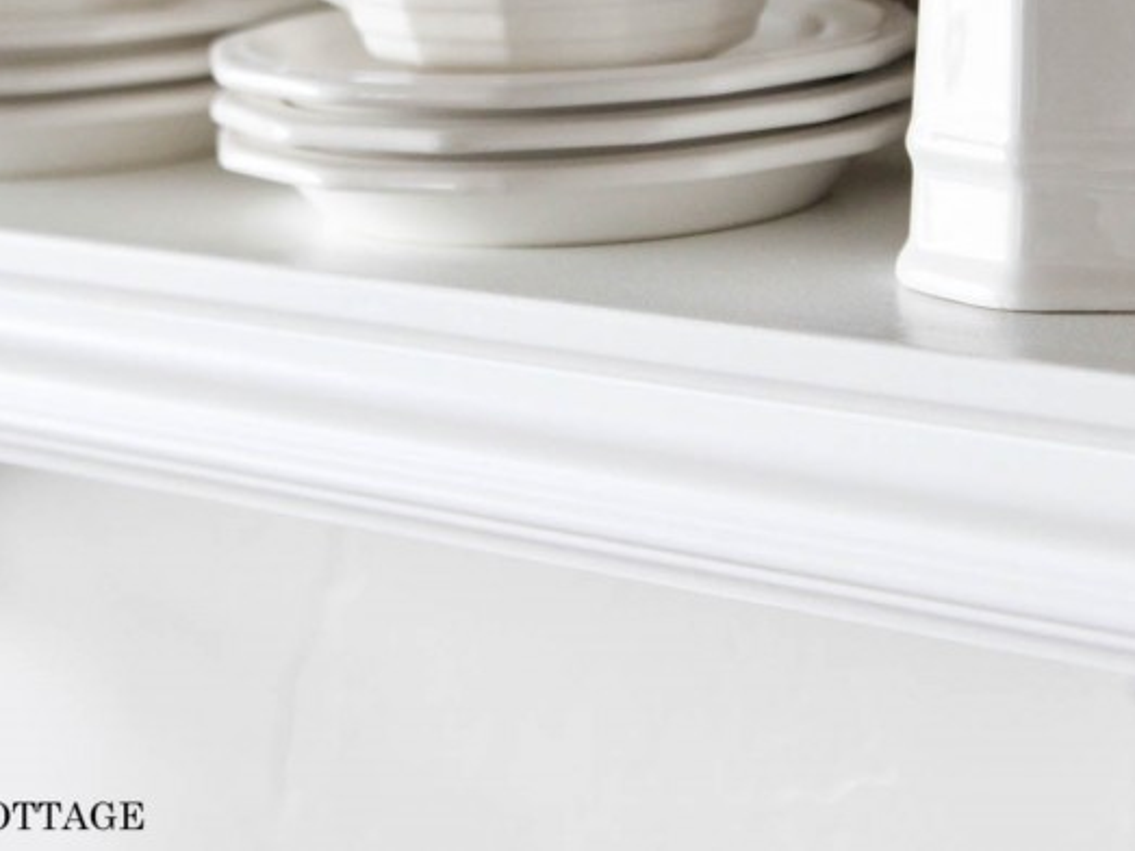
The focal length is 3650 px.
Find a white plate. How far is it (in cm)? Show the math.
Pixel: (741, 68)
Endpoints: (220, 81), (908, 46)
Apparent size = sqrt((908 - 220)**2 + (81 - 46)**2) = 689 px
Physical size ~ 16.7 cm
Depth = focal length * physical size / apparent size = 3650 * 16.7 / 689 = 88.5 cm
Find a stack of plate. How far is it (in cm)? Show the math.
Pixel: (567, 126)
Endpoints: (220, 146), (908, 113)
Apparent size = sqrt((908 - 220)**2 + (146 - 113)**2) = 689 px
Physical size ~ 16.4 cm
Depth = focal length * physical size / apparent size = 3650 * 16.4 / 689 = 86.9 cm
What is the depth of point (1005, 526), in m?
0.756
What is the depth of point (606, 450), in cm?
80.7
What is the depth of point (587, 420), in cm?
80.9
